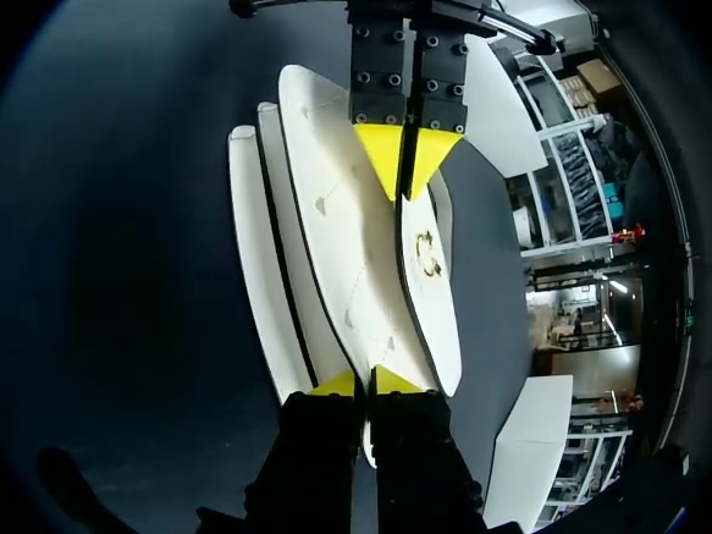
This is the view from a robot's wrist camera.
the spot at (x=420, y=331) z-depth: 132 mm.
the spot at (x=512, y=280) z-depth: 501 mm.
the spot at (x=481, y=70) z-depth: 348 mm.
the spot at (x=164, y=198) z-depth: 103 mm.
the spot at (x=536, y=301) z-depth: 3178 mm.
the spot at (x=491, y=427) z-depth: 348 mm.
